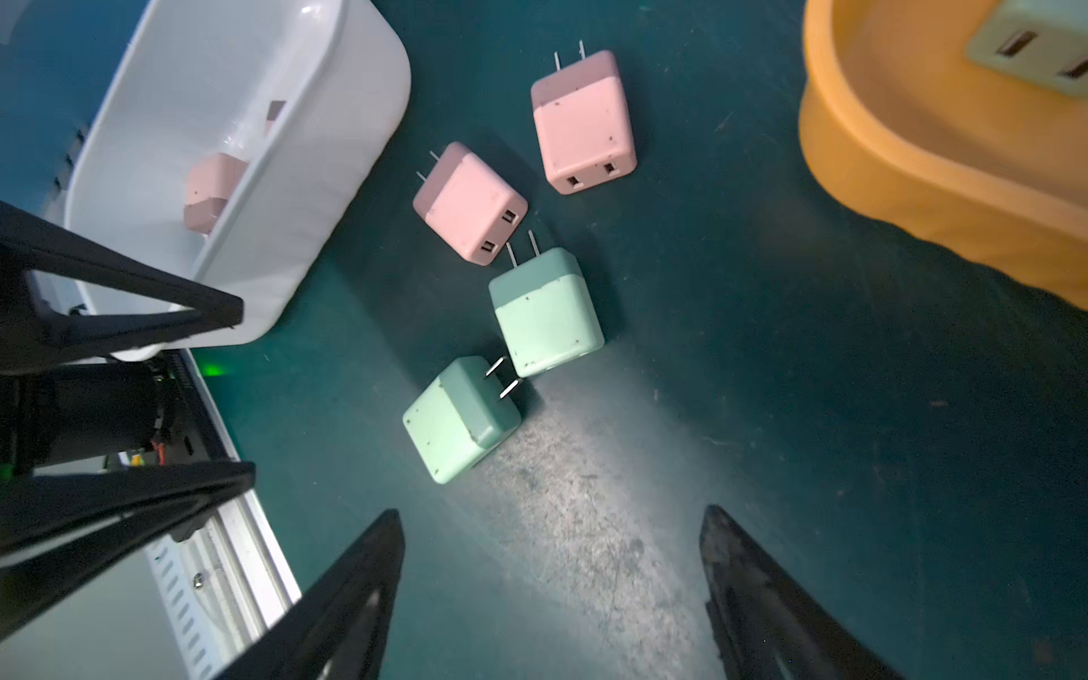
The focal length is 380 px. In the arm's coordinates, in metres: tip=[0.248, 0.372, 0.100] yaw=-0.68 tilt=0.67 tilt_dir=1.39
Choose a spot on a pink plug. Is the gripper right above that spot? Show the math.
Pink plug: at (212, 182)
Where the gripper would land: (621, 463)
Gap right in the image ≈ -0.270 m
Gap up in the image ≈ 0.156 m
Image right, in the arm's axes = (cos(yaw), sin(yaw)) = (cos(-0.68), sin(-0.68)) = (0.778, -0.629)
Image up, in the arm's axes = (-sin(yaw), cos(yaw)) = (0.629, 0.778)
Move = gap right × image right + gap up × image up = -0.270 × (0.778, -0.629) + 0.156 × (0.629, 0.778) = (-0.112, 0.291) m
New position = tip + move = (0.248, 0.372) + (-0.112, 0.291) = (0.136, 0.663) m
Distance to move = √((-0.112)² + 0.291²) = 0.312 m
Lined up (within 0.02 m)? 0.312 ≥ 0.02, so no
